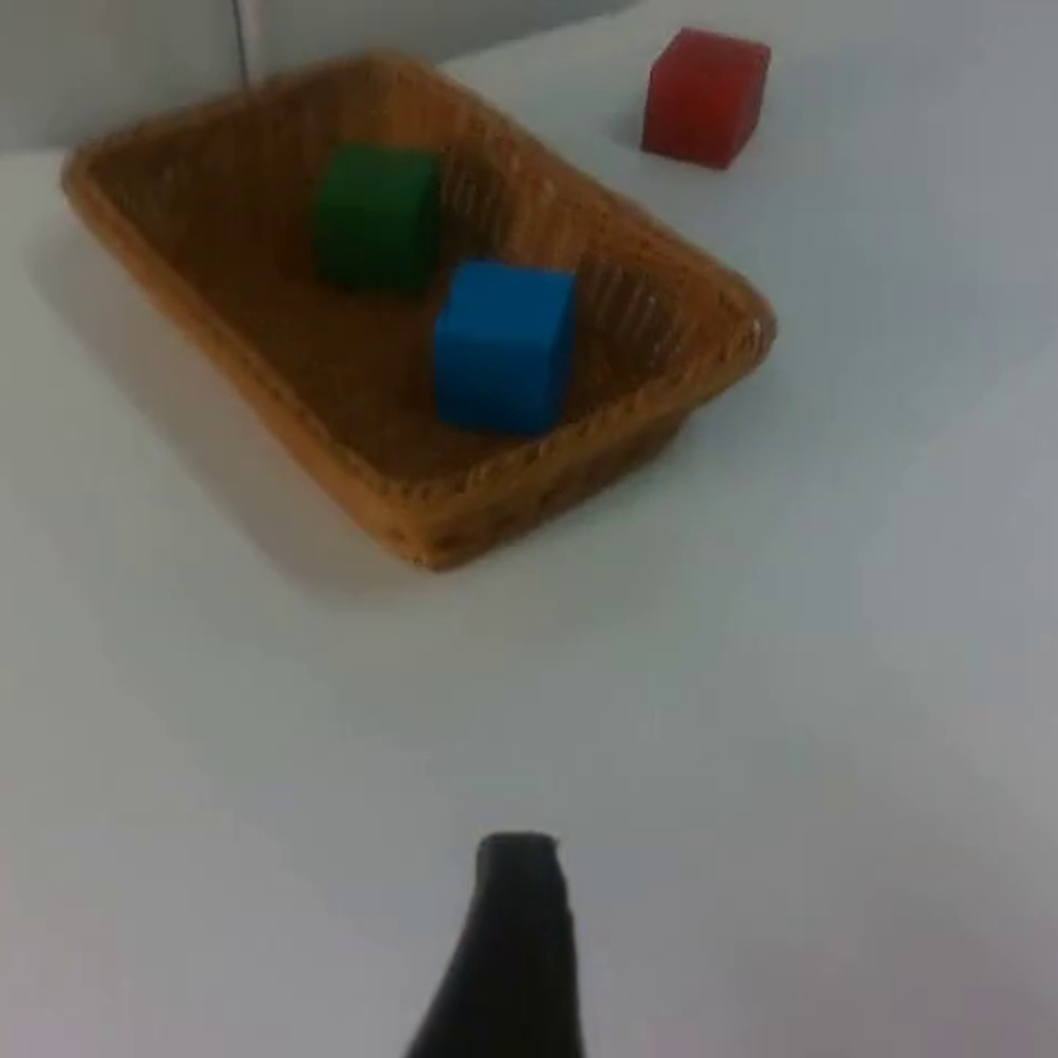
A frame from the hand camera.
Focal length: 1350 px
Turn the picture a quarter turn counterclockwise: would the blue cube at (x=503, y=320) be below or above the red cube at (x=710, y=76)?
below
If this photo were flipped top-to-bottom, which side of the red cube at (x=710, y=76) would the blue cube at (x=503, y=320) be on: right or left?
left
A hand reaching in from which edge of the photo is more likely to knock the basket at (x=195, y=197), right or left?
left
